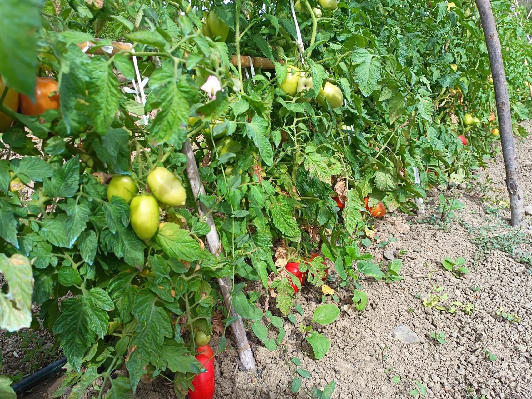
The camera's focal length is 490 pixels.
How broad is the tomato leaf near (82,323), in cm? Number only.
5.8
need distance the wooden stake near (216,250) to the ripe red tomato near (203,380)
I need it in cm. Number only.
19.7
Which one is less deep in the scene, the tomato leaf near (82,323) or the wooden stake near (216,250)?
tomato leaf
